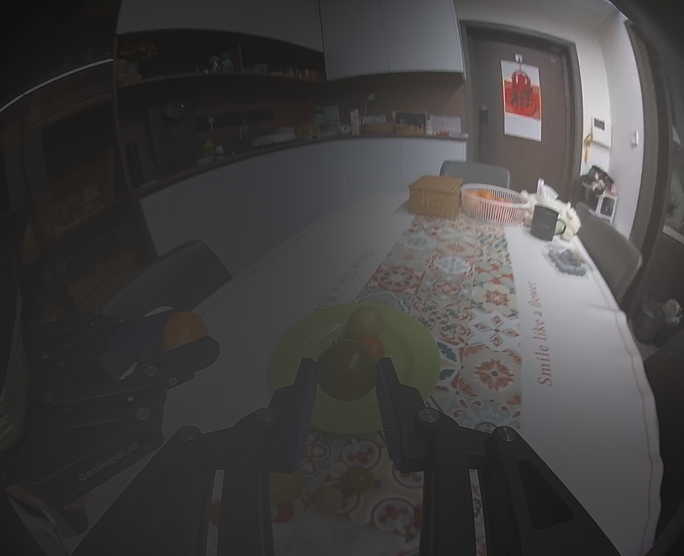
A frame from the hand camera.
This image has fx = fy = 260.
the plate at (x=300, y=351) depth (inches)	14.3
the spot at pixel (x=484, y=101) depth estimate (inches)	58.9
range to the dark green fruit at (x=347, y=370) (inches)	4.2
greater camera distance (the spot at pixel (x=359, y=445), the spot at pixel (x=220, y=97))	spot at pixel (x=220, y=97)
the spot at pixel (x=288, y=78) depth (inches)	53.1
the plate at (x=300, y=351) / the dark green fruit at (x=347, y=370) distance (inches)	10.6
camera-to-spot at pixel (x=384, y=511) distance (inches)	7.4
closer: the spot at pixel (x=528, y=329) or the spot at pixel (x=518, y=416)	spot at pixel (x=518, y=416)
